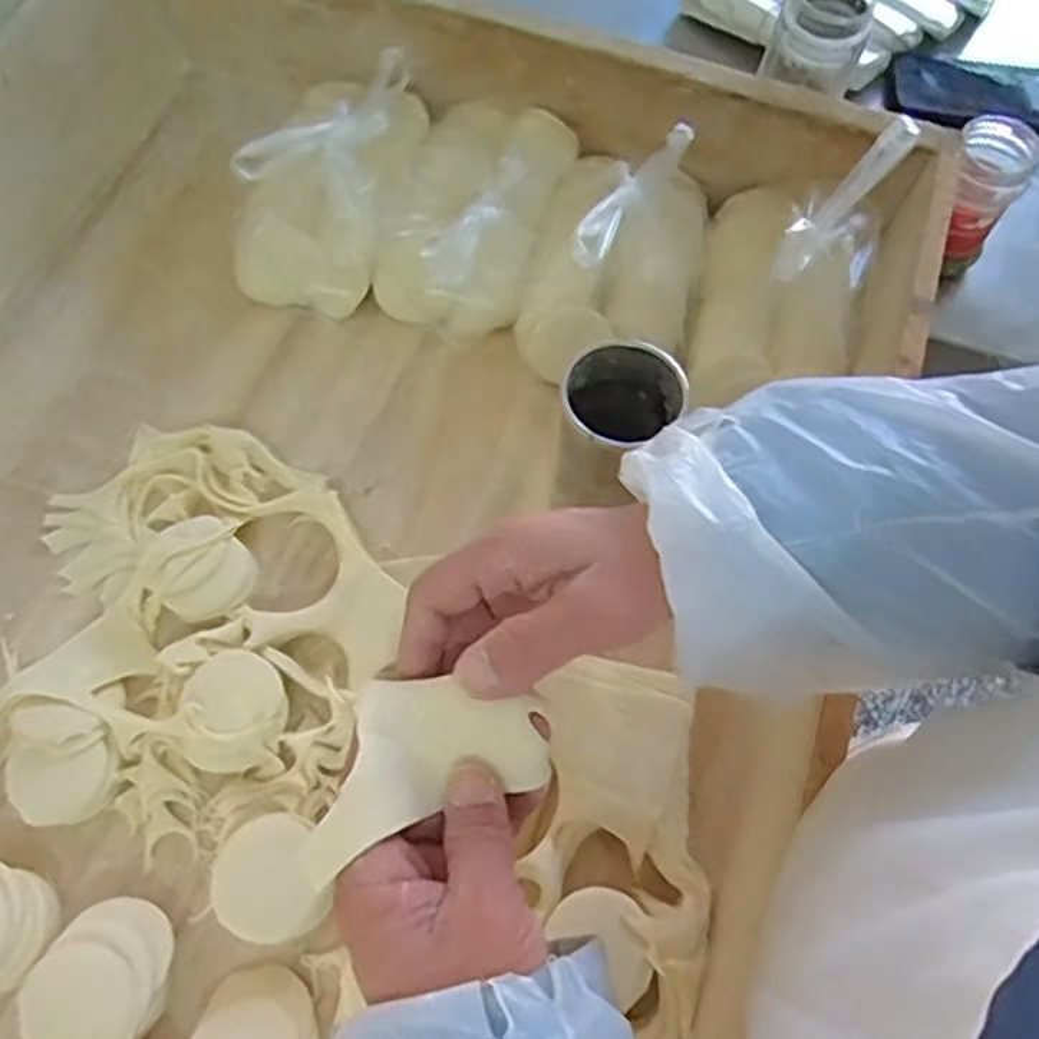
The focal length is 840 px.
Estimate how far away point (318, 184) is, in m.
0.575
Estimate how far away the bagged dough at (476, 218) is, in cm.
63.5
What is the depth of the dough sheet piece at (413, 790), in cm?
30.6
